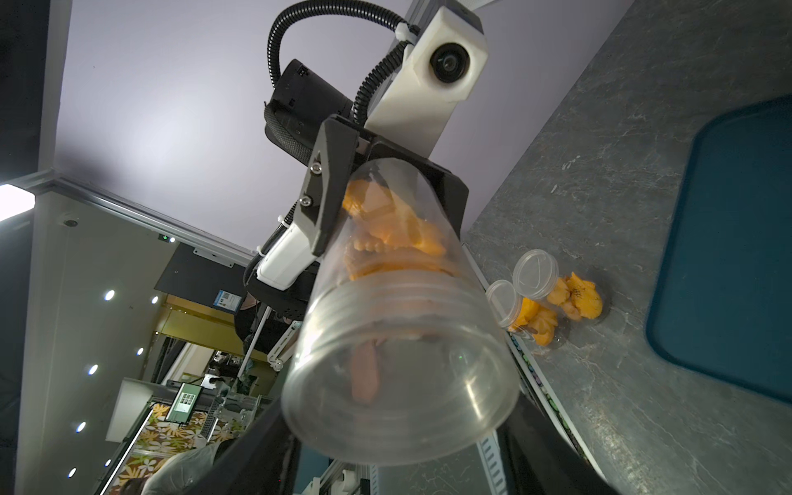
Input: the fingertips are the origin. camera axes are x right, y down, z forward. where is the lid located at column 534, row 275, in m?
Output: (0.183, -0.007, 0.277)
